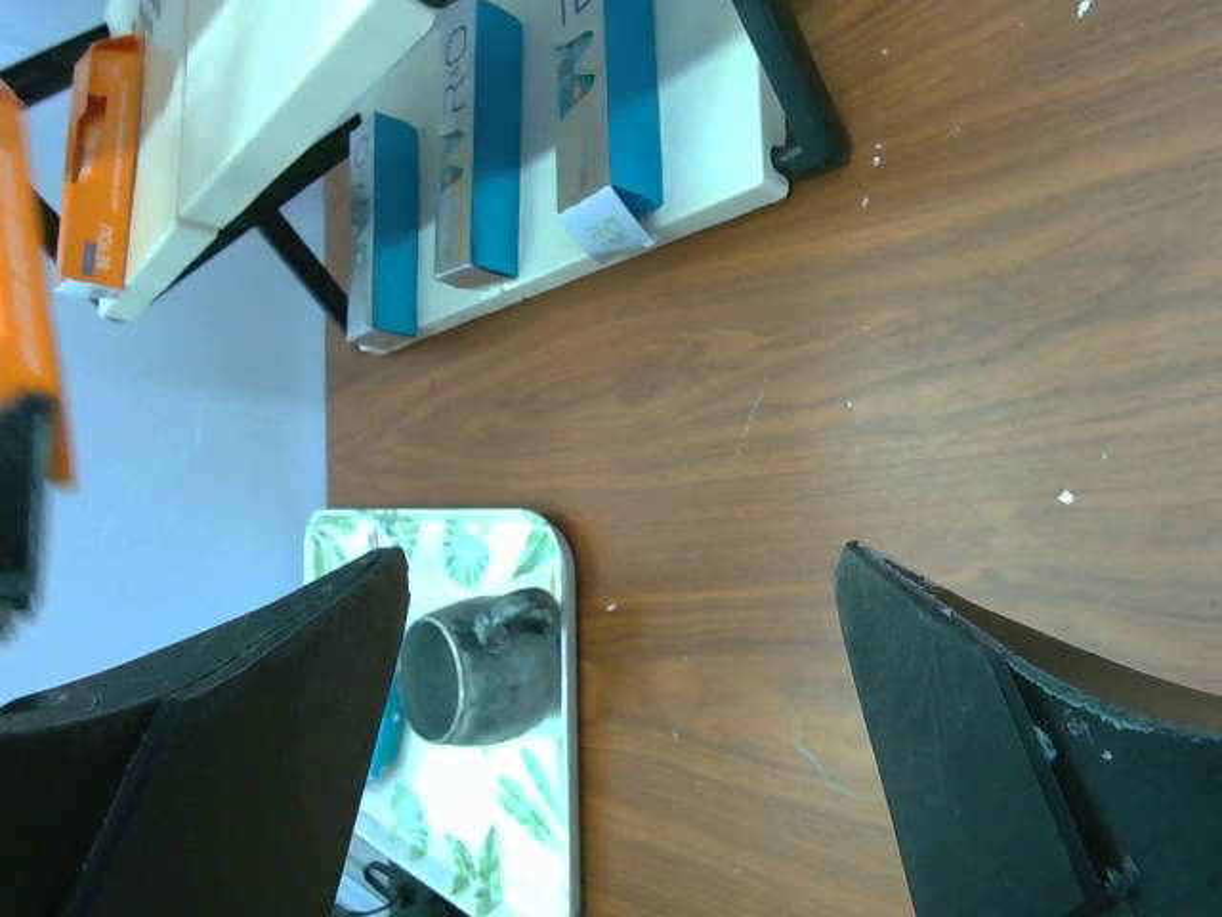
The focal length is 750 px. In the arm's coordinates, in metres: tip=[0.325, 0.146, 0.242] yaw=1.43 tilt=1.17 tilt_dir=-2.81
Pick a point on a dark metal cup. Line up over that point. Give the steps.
Dark metal cup: pixel (478, 665)
Going straight down, the gripper lands at: (1034, 547)
Gap right in the picture ≈ -0.284 m
Gap up in the picture ≈ -0.072 m
Picture right, in the arm's axes = (cos(yaw), sin(yaw)) = (cos(1.43), sin(1.43)) = (0.140, 0.990)
Picture up, in the arm's axes = (-sin(yaw), cos(yaw)) = (-0.990, 0.140)
Move = gap right × picture right + gap up × picture up = -0.284 × (0.140, 0.990) + (-0.072) × (-0.990, 0.140) = (0.032, -0.291) m
Target = tip + move = (0.325, 0.146) + (0.032, -0.291) = (0.357, -0.145) m
Length of the move = √(0.032² + (-0.291)²) = 0.293 m
Lined up to begin with (within 0.02 m)? 0.293 ≥ 0.02, so no
